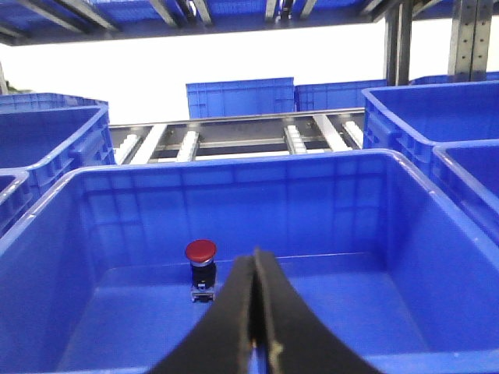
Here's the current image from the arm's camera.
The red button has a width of 4 cm.
